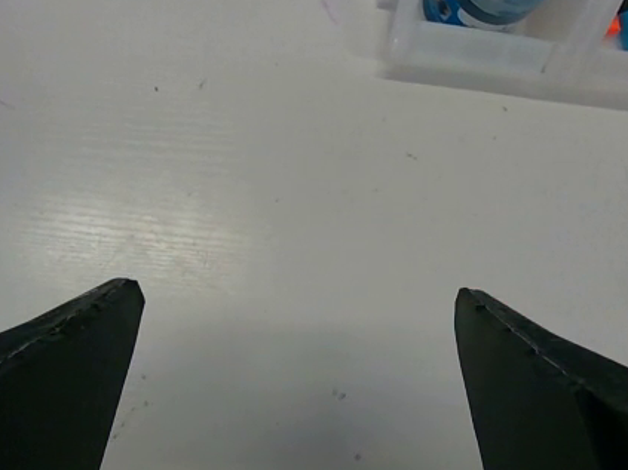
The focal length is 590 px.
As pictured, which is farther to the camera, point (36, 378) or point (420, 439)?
point (420, 439)

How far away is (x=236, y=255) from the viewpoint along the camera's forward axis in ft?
1.181

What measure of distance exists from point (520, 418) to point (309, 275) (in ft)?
0.881

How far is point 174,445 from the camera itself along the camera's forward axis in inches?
13.52

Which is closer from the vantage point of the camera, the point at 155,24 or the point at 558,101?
the point at 155,24

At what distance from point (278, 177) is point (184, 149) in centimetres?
6.0

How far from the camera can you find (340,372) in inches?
14.31

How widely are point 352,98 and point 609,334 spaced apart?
237mm

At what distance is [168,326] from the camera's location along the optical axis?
0.349 metres

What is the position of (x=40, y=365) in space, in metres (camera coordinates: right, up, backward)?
(-0.047, -0.022, -0.100)

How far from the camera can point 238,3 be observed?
37.6 cm

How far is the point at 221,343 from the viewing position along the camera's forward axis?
35.4 centimetres

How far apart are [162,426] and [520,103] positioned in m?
0.315

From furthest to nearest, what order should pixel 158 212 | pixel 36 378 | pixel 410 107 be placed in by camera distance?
1. pixel 410 107
2. pixel 158 212
3. pixel 36 378

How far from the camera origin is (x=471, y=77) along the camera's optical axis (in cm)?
39.3

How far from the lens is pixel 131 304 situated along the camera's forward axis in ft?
0.488

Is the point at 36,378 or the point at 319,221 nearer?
the point at 36,378

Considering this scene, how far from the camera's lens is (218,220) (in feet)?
1.183

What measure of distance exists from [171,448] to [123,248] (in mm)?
122

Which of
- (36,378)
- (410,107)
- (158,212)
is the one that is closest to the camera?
(36,378)

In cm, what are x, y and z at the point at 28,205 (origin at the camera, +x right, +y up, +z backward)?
(-16.8, 1.8, -34.4)

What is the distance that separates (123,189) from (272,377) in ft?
0.478

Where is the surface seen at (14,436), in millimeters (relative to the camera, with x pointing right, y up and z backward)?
(-47, -32, -92)
